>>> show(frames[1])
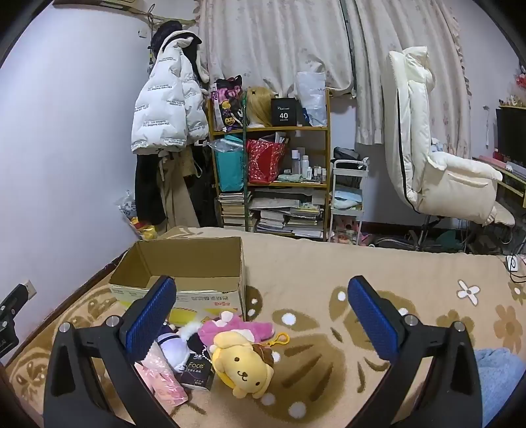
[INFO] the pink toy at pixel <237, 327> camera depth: 28.1 cm
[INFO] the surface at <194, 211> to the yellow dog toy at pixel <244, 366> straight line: 117.1 cm
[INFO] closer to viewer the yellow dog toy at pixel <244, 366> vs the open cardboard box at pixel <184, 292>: The yellow dog toy
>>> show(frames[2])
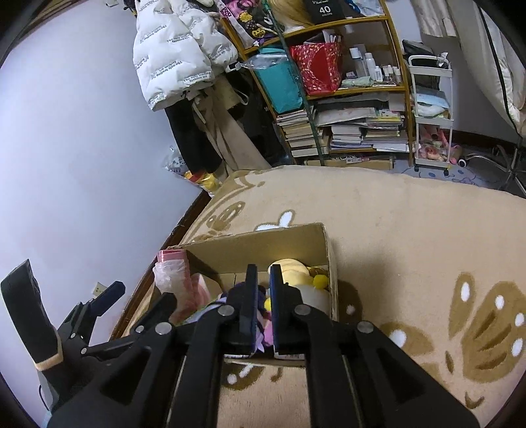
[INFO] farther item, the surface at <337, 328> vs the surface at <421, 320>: The surface at <421, 320>
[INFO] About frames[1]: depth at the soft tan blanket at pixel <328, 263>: 49.0 cm
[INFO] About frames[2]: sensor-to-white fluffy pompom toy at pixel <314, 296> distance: 18.7 cm
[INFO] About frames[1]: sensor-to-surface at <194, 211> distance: 128.2 cm
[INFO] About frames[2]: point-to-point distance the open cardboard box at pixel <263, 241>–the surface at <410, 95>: 89.6 cm
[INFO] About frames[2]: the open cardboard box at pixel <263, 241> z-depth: 24.8 cm
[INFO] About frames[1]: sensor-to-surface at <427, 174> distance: 56.6 cm
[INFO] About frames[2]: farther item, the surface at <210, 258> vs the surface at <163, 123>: The surface at <163, 123>
